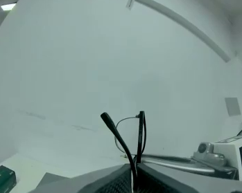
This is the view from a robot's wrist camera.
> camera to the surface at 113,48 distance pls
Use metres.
About 0.677 m
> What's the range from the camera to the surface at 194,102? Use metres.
About 0.743 m
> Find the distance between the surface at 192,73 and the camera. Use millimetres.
About 772 mm
